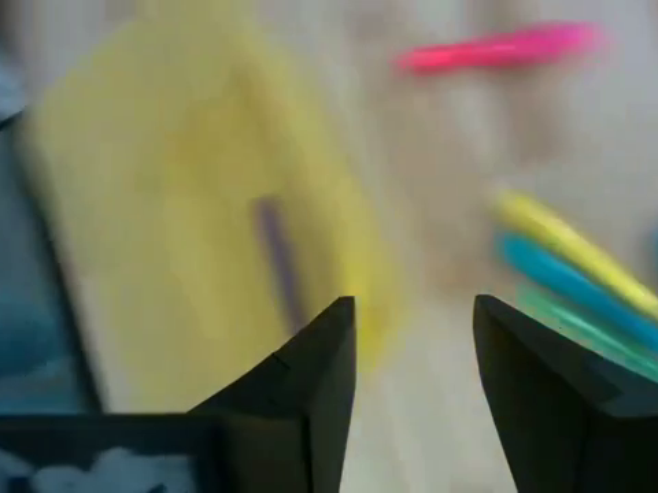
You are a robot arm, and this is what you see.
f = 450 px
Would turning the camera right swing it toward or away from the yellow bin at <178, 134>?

away from

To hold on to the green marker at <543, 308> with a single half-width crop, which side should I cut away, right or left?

left

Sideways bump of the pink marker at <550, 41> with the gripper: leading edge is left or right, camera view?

right

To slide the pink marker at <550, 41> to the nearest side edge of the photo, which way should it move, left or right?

right

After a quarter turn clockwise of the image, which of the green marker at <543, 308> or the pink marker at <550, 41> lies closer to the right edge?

the pink marker

